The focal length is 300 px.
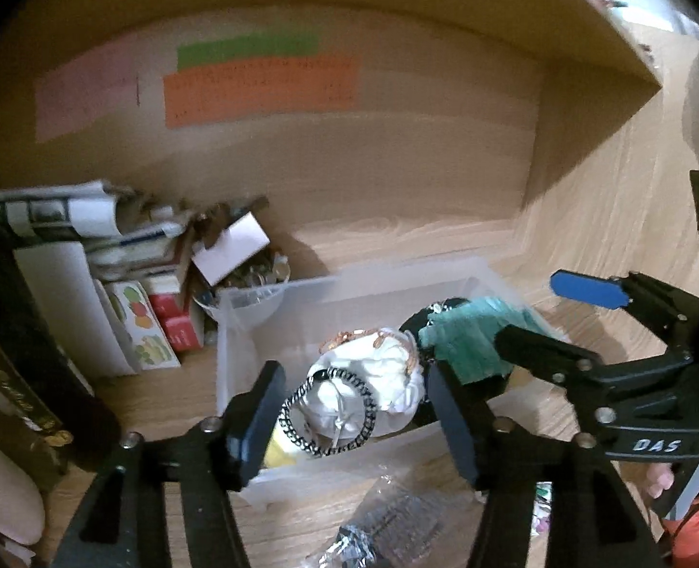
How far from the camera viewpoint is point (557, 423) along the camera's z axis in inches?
8.11

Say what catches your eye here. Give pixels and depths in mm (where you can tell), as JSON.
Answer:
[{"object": "white scrunchie", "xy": [387, 380], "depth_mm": 174}, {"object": "green knit cloth", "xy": [469, 337], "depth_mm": 199}, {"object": "black-and-white hair tie", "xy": [329, 414]}, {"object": "clear plastic bin", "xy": [243, 327]}]

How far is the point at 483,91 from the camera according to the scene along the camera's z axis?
12.58 inches

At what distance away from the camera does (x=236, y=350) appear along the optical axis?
0.696ft

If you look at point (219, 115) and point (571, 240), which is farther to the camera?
point (571, 240)

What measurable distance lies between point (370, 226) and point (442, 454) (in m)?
0.286

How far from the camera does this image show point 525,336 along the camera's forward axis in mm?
118

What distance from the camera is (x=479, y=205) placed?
1.407 ft

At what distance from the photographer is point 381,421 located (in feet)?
0.547

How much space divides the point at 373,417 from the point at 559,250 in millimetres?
423

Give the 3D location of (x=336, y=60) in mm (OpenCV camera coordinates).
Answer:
(-16, -241, 253)

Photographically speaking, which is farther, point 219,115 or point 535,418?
point 219,115

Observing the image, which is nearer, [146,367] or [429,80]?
[146,367]

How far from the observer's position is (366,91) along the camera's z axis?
285mm

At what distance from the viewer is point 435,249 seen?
0.446 metres

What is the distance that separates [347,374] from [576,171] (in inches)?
17.31

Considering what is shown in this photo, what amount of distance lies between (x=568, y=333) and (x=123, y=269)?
48.3 cm

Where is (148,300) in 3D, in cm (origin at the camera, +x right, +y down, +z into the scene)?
(-17.0, 1.3, 21.0)
